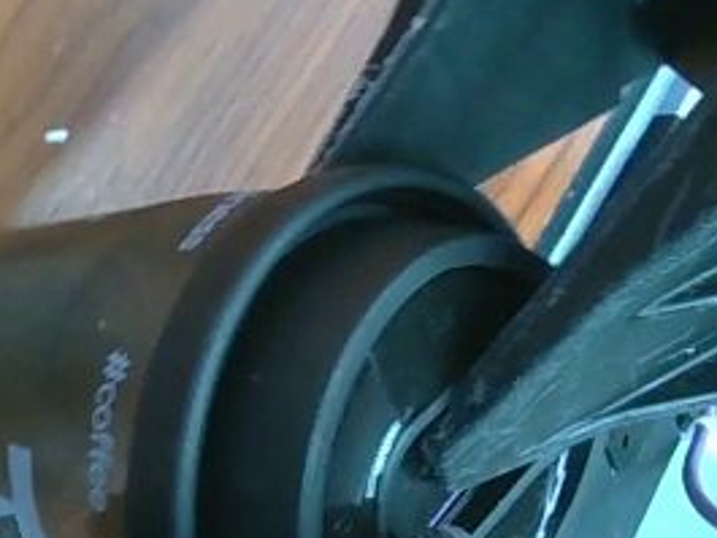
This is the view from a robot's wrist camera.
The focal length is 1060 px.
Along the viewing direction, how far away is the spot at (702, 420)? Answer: about 49.9cm
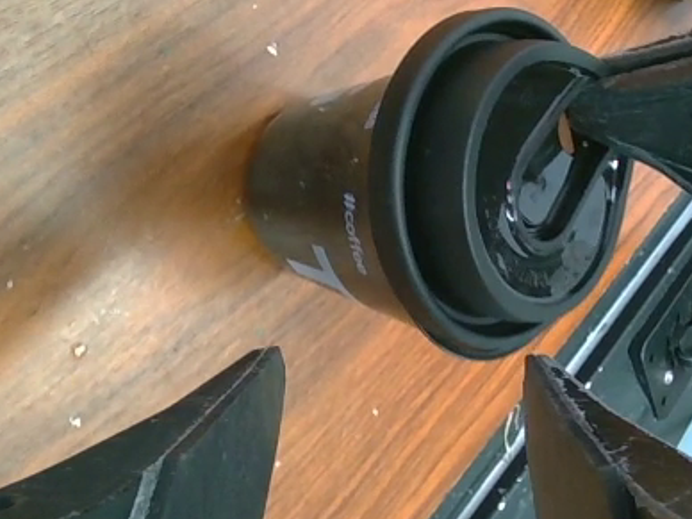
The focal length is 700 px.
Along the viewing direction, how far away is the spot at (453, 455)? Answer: about 33.5cm
